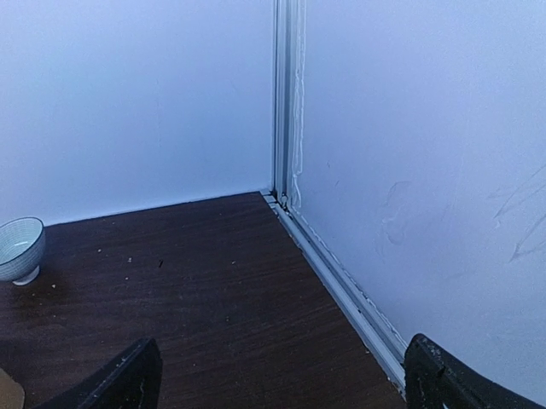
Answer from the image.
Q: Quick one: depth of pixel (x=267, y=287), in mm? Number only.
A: 313
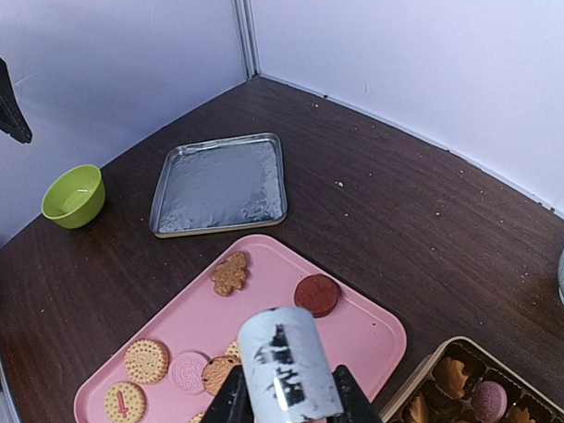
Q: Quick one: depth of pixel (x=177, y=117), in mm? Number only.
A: 641
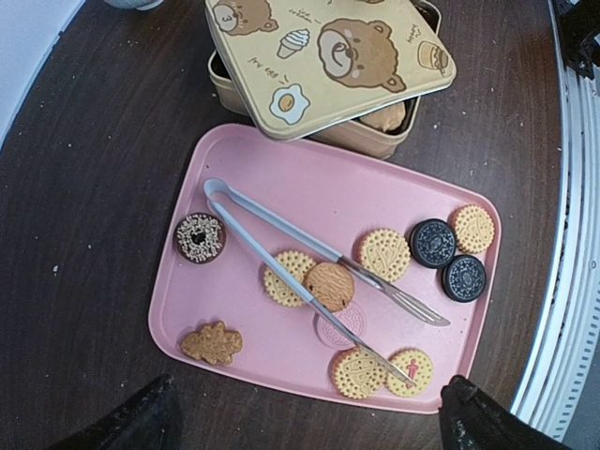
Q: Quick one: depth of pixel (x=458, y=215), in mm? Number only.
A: 277
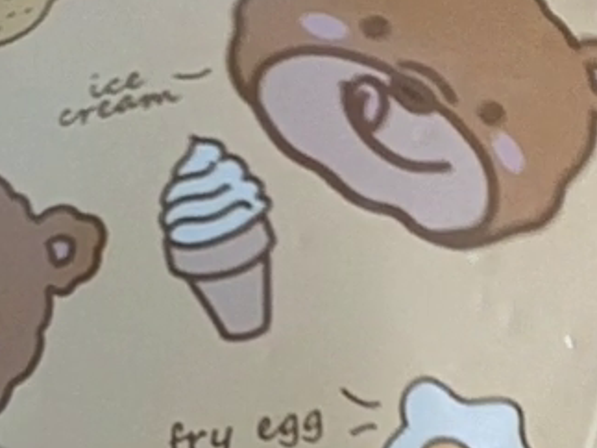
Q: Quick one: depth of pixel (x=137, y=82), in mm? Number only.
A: 120
